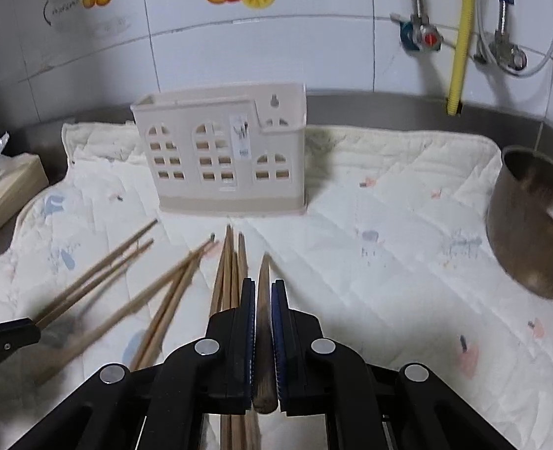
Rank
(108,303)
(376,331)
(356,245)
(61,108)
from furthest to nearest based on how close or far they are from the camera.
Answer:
(61,108), (356,245), (108,303), (376,331)

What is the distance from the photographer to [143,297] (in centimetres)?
26.4

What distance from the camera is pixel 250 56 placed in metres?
0.383

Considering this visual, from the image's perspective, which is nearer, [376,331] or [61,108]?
[376,331]

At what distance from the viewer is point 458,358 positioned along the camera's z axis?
0.194 meters

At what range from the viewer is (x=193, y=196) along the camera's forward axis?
0.357m

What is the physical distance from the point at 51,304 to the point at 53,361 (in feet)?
0.241

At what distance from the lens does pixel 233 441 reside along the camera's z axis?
16.2 cm

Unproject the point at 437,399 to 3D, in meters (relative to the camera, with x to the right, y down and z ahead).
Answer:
(0.039, 0.042, 0.056)

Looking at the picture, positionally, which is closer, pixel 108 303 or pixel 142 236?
pixel 108 303

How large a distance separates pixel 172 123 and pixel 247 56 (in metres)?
0.173

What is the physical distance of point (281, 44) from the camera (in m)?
0.368

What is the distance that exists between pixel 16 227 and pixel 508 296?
2.105 ft

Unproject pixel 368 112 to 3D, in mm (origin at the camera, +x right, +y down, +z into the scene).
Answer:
(129, -154, 388)

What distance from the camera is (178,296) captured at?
0.863 ft

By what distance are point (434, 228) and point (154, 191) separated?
382mm

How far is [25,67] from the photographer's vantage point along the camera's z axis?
1.322 feet
